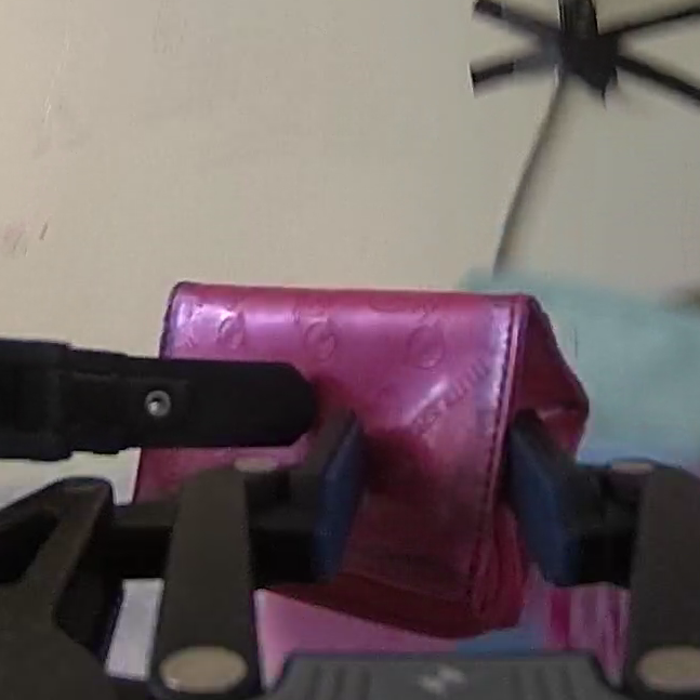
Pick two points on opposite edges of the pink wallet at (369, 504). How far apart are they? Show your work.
True size ≈ 6.1 cm
Endpoints: (366, 619), (377, 292)
Size in pixels = √((377 − 366)² + (619 − 292)²) = 327 px
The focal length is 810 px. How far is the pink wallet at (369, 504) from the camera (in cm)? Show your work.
Distance from the camera = focal length × true size ÷ size in pixels = 810 × 6.1 ÷ 327 = 15.1 cm
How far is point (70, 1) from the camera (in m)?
0.60
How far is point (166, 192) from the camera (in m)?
0.61
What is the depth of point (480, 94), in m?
0.59
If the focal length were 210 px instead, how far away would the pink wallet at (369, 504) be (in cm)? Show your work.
Distance from the camera = focal length × true size ÷ size in pixels = 210 × 6.1 ÷ 327 = 3.9 cm
